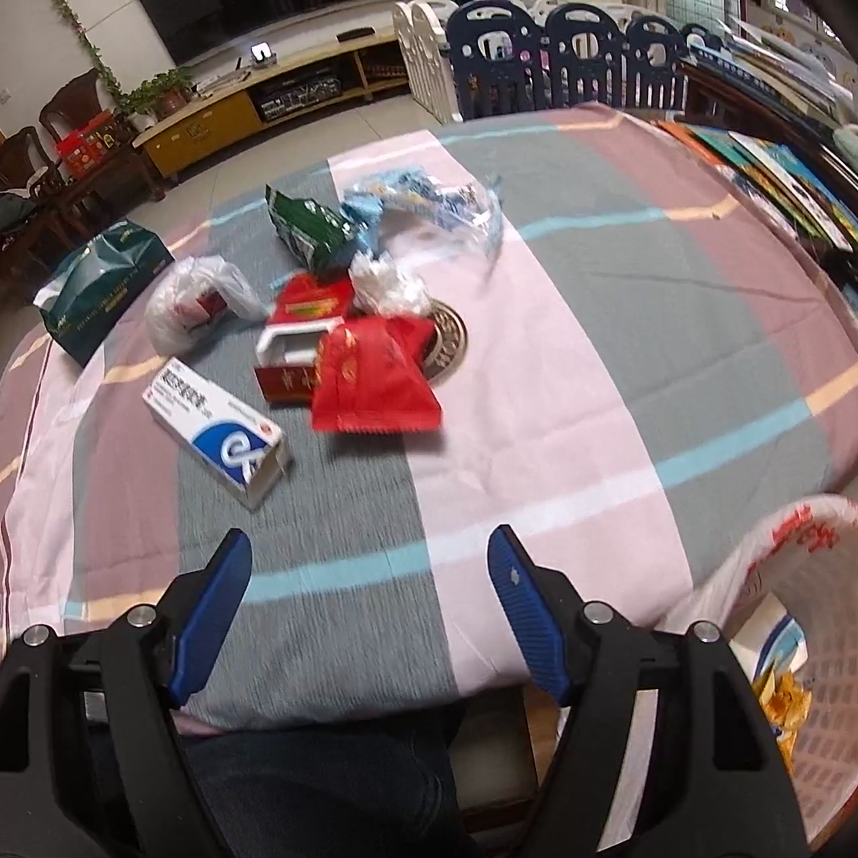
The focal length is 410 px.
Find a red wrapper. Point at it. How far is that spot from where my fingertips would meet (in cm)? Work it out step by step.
Where the fingertips would meet: pixel (377, 540), depth ~ 12.9 cm
Red wrapper: pixel (371, 376), depth ~ 21.5 cm
Forward = object depth - fingertip depth = 21.5 - 12.9 = 8.6 cm
Right of the fingertips ~ -0.2 cm
Down from the fingertips ~ -6.4 cm
Total distance = sqrt(forward**2 + right**2 + down**2) = sqrt(8.6**2 + (-0.2)**2 + (-6.4)**2) = 10.7 cm
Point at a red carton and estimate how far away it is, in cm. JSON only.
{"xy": [293, 349], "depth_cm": 24.4}
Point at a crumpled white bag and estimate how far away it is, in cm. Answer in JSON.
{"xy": [195, 304], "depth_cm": 27.7}
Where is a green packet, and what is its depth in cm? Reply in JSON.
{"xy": [309, 228], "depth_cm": 26.0}
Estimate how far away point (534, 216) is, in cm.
28.4
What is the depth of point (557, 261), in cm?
25.6
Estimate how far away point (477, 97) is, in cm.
106.1
